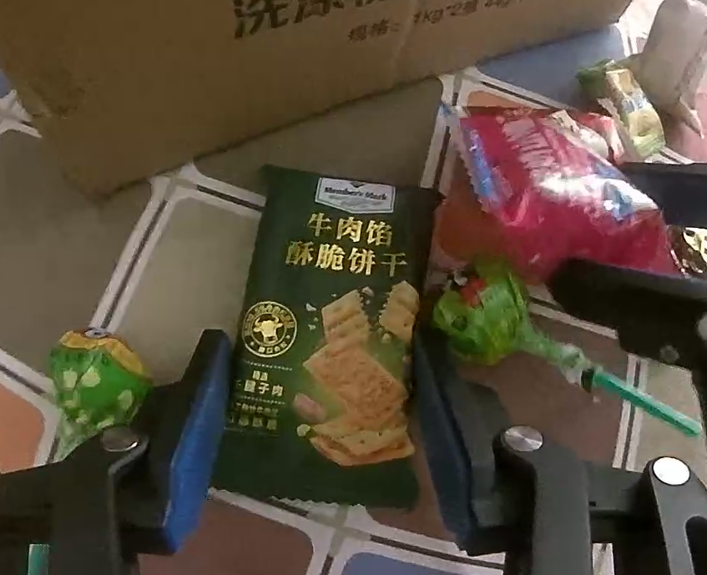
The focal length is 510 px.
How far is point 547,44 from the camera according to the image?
179mm

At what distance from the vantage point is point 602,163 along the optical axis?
0.380 feet

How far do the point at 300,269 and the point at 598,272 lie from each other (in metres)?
0.072

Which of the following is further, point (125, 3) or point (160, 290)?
point (160, 290)

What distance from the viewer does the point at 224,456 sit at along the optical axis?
0.115 metres

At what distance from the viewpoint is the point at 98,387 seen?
0.101 metres

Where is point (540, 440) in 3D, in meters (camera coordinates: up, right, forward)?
(-0.027, 0.032, 0.082)

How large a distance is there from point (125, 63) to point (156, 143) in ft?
0.111

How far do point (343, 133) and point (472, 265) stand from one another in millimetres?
64

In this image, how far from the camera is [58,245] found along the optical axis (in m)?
0.133

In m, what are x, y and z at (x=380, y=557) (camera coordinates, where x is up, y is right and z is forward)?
(-0.069, 0.008, 0.117)

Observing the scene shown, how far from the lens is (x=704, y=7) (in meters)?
0.146

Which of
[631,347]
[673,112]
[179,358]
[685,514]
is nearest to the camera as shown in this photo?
[685,514]

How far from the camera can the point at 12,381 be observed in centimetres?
11.9

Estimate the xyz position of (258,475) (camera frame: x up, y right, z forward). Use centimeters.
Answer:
(-4.5, -2.2, 11.5)

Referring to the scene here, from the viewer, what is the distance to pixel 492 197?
0.108 meters

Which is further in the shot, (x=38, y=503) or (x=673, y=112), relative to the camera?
(x=673, y=112)

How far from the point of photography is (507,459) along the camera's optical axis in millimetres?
79

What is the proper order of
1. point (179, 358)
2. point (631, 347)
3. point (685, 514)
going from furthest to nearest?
point (179, 358)
point (631, 347)
point (685, 514)

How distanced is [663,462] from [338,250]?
3.50 inches

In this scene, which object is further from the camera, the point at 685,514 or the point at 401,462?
the point at 401,462

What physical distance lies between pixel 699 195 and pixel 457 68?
94mm

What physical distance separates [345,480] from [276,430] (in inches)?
0.80
